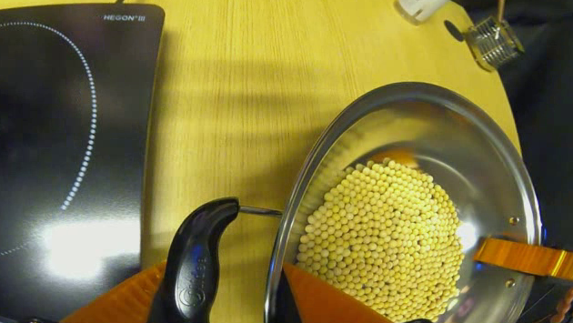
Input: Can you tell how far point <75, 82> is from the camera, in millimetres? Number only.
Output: 150
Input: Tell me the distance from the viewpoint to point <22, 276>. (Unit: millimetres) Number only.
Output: 109
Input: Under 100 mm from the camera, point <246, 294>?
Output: no
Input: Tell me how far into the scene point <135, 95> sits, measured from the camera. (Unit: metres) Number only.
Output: 0.169
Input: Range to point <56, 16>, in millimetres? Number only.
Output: 148
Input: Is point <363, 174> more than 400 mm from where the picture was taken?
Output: no
